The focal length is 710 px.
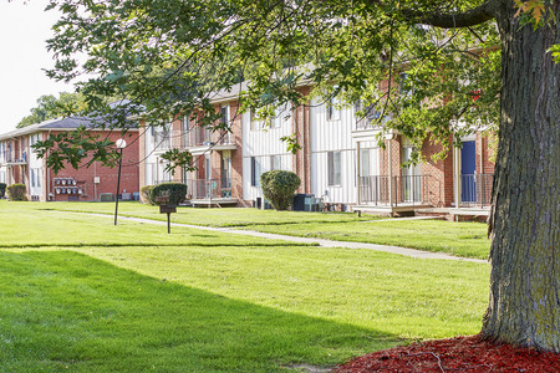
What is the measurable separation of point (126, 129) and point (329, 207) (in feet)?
83.2

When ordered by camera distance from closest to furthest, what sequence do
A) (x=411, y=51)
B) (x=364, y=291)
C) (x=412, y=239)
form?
1. (x=411, y=51)
2. (x=364, y=291)
3. (x=412, y=239)

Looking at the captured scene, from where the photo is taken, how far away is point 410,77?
7.82 metres

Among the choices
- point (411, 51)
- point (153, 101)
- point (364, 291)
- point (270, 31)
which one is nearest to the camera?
point (153, 101)

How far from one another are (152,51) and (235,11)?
1020 mm

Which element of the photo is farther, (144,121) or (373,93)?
(373,93)

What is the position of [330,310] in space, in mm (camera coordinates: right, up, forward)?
(645, -1581, 9042)

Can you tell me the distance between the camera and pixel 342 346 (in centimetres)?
720

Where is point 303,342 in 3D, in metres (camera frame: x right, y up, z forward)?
(0.24, -1.60, 7.26)

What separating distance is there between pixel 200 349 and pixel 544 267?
326cm

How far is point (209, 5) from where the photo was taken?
5755mm

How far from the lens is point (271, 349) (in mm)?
6912

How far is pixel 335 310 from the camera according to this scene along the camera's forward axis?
9.06 metres

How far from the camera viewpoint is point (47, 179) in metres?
53.7

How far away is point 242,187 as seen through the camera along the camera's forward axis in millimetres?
36103

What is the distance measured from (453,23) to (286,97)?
205 cm

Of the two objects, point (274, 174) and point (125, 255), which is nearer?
point (125, 255)

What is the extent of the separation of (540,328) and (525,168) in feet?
4.32

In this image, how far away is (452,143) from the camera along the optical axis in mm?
9735

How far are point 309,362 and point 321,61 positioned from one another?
284cm

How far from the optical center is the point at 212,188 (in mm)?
38401

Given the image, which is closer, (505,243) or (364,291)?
(505,243)

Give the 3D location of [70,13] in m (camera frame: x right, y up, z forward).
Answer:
(-1.77, 1.47, 5.99)
